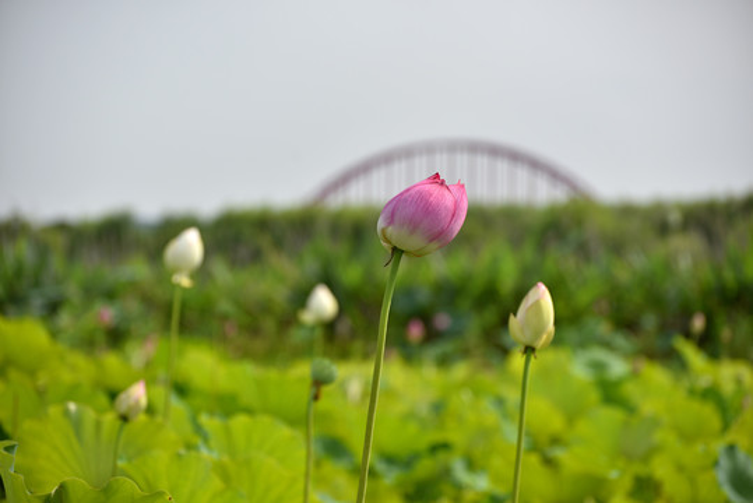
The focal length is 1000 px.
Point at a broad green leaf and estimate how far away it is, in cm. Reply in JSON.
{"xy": [67, 447], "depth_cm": 147.6}
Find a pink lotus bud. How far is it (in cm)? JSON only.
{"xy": [423, 217], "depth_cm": 124.1}
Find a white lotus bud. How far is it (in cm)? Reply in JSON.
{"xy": [534, 319], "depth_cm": 133.2}
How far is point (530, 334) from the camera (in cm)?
133.4
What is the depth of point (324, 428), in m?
2.19
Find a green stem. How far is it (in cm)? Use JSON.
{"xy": [172, 350], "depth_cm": 186.5}
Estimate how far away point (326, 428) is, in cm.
218.8
